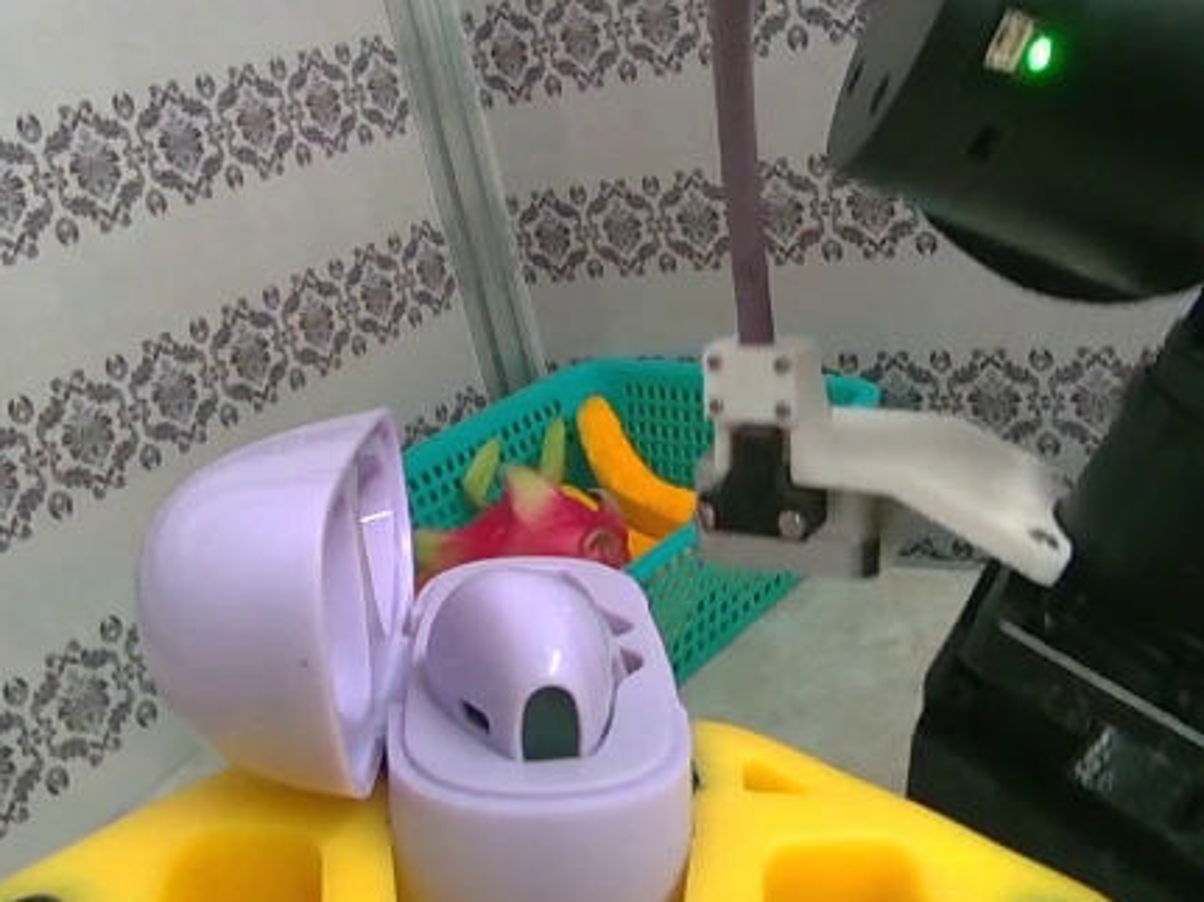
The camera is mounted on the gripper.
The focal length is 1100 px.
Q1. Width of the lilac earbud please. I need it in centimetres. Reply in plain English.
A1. 1.3 cm or so.

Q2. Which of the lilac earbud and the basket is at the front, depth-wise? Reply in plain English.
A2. The lilac earbud, it seems.

